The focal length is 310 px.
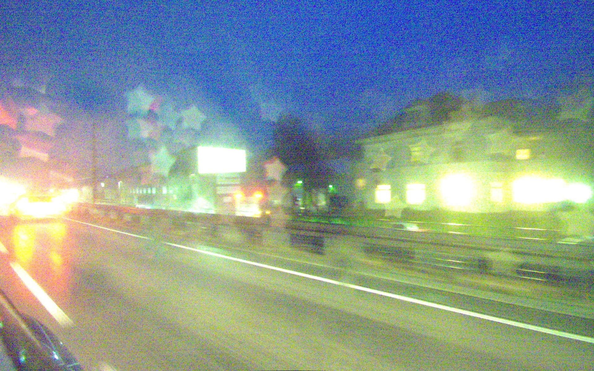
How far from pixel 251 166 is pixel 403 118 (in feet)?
62.4

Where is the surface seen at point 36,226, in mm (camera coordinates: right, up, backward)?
(-11466, -1842, -13861)

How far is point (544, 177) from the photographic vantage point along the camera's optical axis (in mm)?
28921

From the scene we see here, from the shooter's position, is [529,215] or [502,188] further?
[502,188]

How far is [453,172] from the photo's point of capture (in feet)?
97.5

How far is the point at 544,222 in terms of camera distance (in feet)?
76.8

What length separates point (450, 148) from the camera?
30.2m

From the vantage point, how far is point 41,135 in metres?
3.39

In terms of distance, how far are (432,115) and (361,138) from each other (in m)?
8.40

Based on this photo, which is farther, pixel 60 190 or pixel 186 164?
pixel 186 164

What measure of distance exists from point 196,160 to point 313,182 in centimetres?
2369

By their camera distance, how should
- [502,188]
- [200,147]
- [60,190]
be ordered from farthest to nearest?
[200,147]
[502,188]
[60,190]

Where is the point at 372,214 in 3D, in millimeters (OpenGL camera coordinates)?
(8454, -3044, -32461)

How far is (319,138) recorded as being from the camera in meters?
55.3

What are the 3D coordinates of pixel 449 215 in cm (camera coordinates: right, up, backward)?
(1396, -272, -2753)

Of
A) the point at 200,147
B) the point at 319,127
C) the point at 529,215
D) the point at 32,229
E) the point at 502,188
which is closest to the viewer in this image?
the point at 32,229

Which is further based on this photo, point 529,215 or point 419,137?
point 419,137

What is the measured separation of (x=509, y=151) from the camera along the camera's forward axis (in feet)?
101

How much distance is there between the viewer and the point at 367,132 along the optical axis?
38.0m

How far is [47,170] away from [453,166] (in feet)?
277

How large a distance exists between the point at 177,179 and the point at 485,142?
59.8 meters

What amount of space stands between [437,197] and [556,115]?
453 inches

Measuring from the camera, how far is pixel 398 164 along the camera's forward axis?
34.4m
